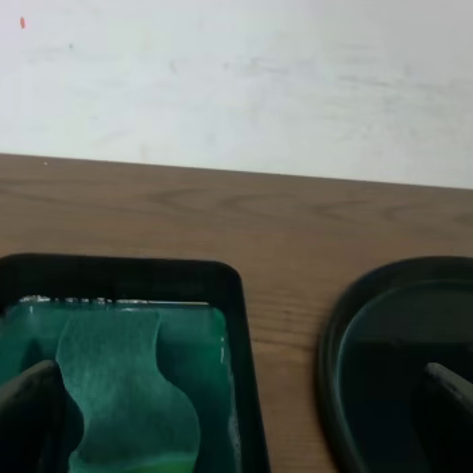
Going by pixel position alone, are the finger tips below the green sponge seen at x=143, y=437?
no
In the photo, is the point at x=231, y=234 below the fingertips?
no
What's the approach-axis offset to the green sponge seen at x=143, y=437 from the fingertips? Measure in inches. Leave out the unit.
3.5
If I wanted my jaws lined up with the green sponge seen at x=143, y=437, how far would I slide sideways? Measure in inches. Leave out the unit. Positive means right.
-2.0
